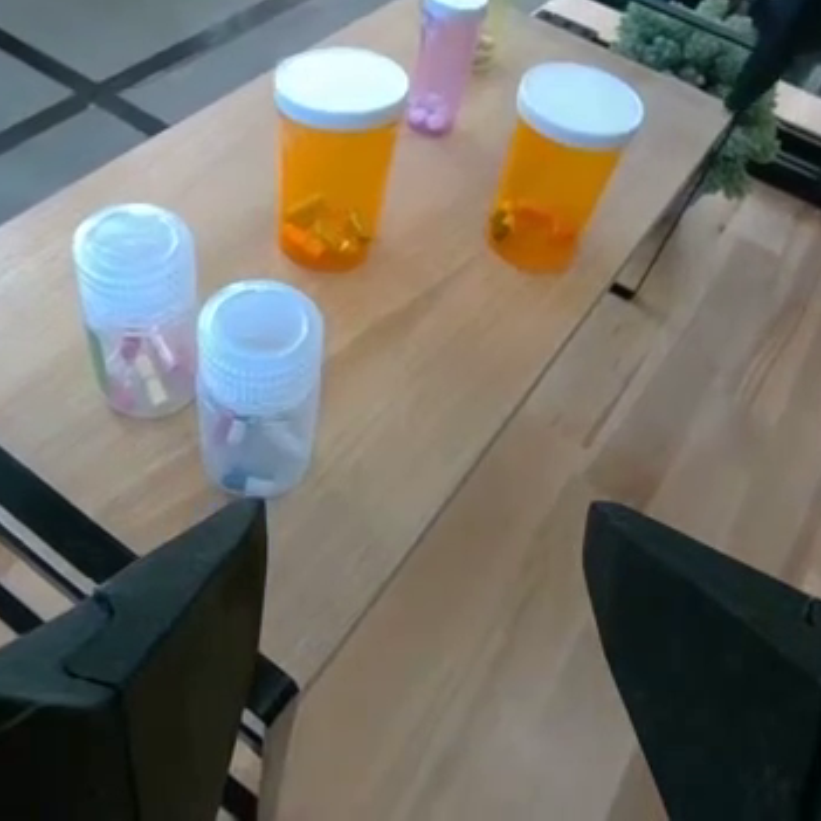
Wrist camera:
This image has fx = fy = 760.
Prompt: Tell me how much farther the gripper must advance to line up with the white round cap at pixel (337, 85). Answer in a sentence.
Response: The along-axis distance from the fingertips to the white round cap at pixel (337, 85) works out to 17.5 cm.

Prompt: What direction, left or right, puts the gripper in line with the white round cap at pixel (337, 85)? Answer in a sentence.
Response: To center on the white round cap at pixel (337, 85), the arm must translate left.

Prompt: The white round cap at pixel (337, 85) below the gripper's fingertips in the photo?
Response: No.

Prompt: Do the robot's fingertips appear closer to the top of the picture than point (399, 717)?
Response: Yes.

